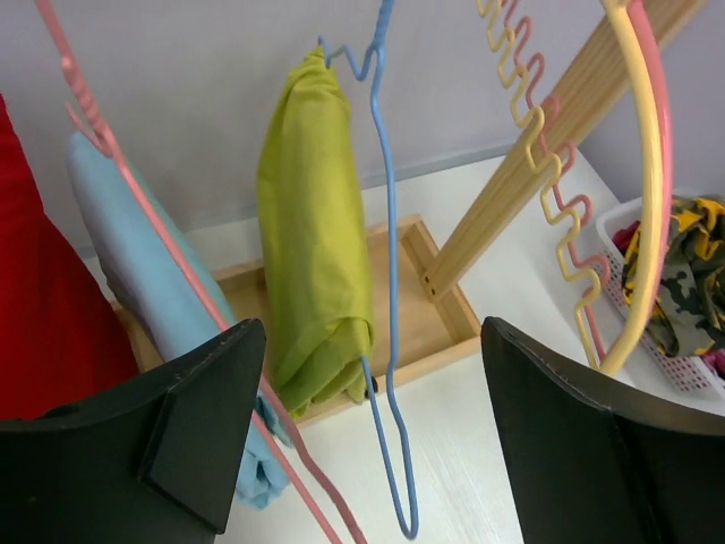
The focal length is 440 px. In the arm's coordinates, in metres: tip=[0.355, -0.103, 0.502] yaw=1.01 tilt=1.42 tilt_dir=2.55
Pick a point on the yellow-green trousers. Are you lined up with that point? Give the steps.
Yellow-green trousers: at (315, 238)
Spot straight below the gripper: (308, 483)
Offset right in the picture ≈ -0.019 m
Offset up in the picture ≈ 0.131 m
Picture right, in the arm's axes = (cos(yaw), sin(yaw)) = (cos(1.01), sin(1.01)) = (0.532, 0.847)
Picture up, in the arm's axes = (-sin(yaw), cos(yaw)) = (-0.847, 0.532)
Move = offset right * picture right + offset up * picture up = -0.019 * (0.532, 0.847) + 0.131 * (-0.847, 0.532) = (-0.121, 0.054) m
Target = tip + move = (0.355, -0.103) + (-0.121, 0.054) = (0.234, -0.049) m
Distance to move = sqrt((-0.121)^2 + 0.054^2) = 0.133 m
Lined up (within 0.02 m)? 0.133 >= 0.02, so no
